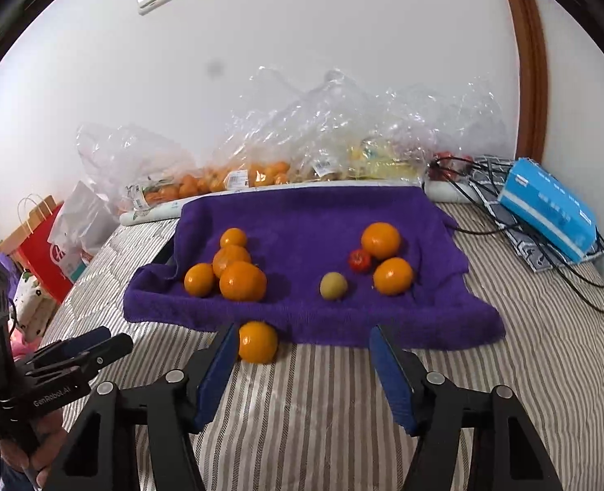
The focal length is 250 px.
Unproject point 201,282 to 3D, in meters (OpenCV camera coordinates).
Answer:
(-0.104, 0.037, 0.244)

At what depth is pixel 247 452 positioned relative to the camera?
13.0cm

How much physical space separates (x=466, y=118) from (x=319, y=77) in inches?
11.33

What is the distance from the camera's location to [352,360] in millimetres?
183

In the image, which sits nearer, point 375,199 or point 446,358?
point 446,358

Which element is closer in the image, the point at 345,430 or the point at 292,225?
the point at 345,430

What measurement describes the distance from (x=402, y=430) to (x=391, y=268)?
0.134 m

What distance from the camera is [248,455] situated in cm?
12.8

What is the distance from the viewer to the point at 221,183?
0.462m

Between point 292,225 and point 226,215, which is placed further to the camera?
point 226,215

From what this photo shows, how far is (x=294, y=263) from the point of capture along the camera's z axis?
0.276 m

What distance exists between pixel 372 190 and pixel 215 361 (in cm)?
29.9

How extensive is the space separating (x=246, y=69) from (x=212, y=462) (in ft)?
1.883

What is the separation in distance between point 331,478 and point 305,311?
126 millimetres

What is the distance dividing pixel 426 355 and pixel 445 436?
147 millimetres

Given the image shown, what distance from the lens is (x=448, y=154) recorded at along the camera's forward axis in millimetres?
351

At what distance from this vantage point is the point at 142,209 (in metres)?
0.422

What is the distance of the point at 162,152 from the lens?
1.351ft

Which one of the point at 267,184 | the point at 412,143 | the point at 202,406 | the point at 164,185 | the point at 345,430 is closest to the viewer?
the point at 202,406

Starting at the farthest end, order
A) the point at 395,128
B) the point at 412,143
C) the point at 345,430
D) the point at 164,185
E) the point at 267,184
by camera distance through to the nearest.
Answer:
the point at 164,185
the point at 267,184
the point at 395,128
the point at 412,143
the point at 345,430

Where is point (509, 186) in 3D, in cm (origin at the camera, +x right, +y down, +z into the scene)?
(27.3, -8.4, 24.3)

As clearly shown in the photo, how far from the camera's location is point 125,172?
37.3 centimetres

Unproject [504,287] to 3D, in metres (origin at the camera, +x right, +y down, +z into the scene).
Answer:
(0.215, 0.040, 0.201)
